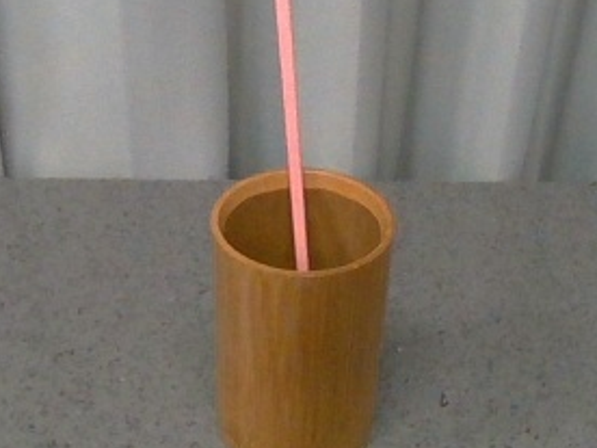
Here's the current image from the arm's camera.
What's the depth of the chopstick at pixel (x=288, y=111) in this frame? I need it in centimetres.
40.8 centimetres

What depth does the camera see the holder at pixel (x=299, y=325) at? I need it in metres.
0.369 metres

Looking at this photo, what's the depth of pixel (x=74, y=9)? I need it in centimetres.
57.6 centimetres

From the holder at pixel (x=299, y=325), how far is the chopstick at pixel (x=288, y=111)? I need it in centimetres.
10.4 centimetres

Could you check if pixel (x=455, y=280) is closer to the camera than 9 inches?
No

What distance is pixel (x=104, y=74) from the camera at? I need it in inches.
23.5 inches

